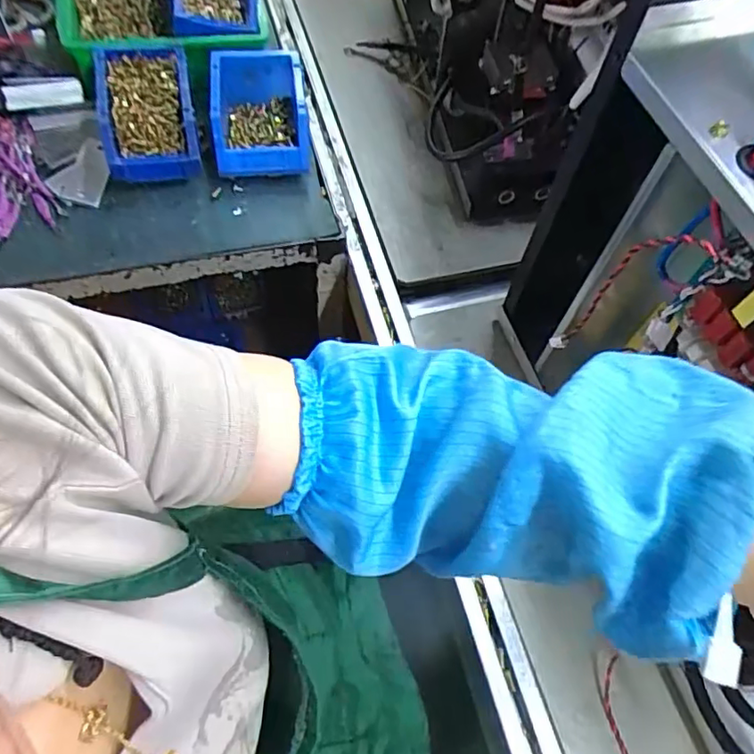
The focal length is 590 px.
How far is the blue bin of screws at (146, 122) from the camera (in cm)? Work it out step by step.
Edges: (147, 49), (147, 183)
Real size ≈ 15.8 cm
Size in pixels = 183 - 49 = 134 px
Distance = focal length × real size / size in pixels = 590 × 15.8 / 134 = 69.6 cm
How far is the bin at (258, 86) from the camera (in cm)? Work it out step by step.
Edges: (260, 50), (260, 177)
Real size ≈ 15.4 cm
Size in pixels = 177 - 50 = 127 px
Distance = focal length × real size / size in pixels = 590 × 15.4 / 127 = 71.5 cm
